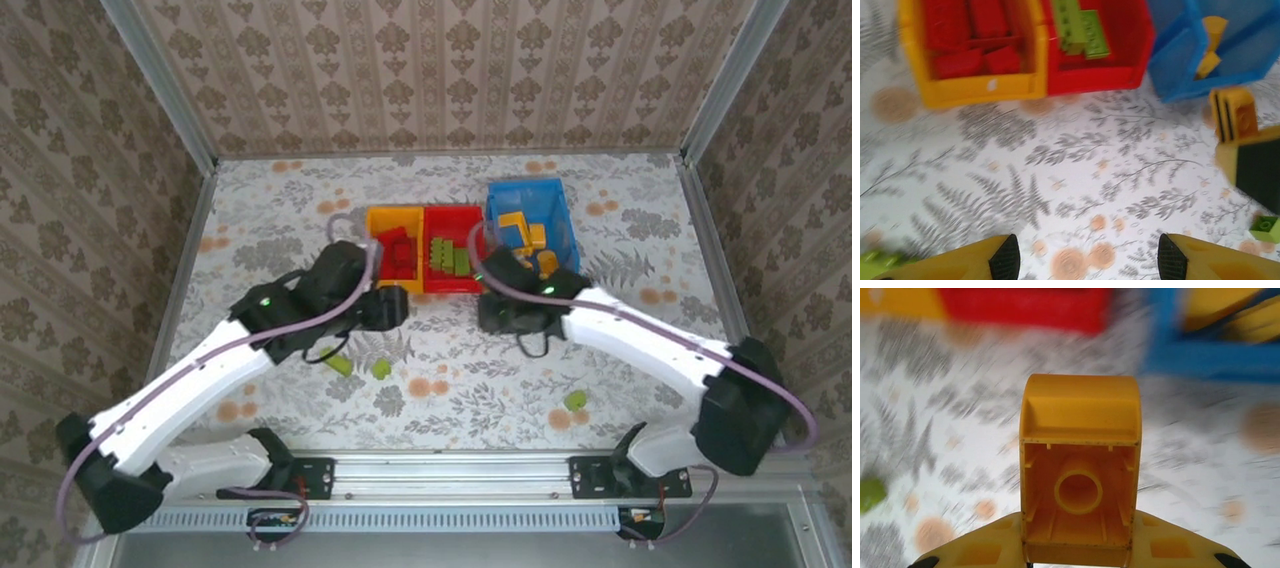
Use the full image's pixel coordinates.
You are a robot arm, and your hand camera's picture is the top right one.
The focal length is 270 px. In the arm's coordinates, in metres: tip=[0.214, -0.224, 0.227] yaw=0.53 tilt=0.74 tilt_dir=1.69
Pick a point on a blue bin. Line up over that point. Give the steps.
Blue bin: at (1174, 54)
Going straight down, the gripper lands at: (1020, 220)
Gap right in the image ≈ 0.159 m
Gap up in the image ≈ 0.183 m
Image right, in the arm's axes = (cos(yaw), sin(yaw)) = (cos(0.53), sin(0.53)) = (0.863, 0.506)
Image up, in the arm's axes = (-sin(yaw), cos(yaw)) = (-0.506, 0.863)
Move = gap right × image right + gap up × image up = 0.159 × (0.863, 0.506) + 0.183 × (-0.506, 0.863) = (0.045, 0.238) m
New position = tip + move = (0.214, -0.224) + (0.045, 0.238) = (0.259, 0.014) m
Length of the move = √(0.045² + 0.238²) = 0.242 m
Lined up before the move (within 0.02 m)? 0.242 ≥ 0.02, so no
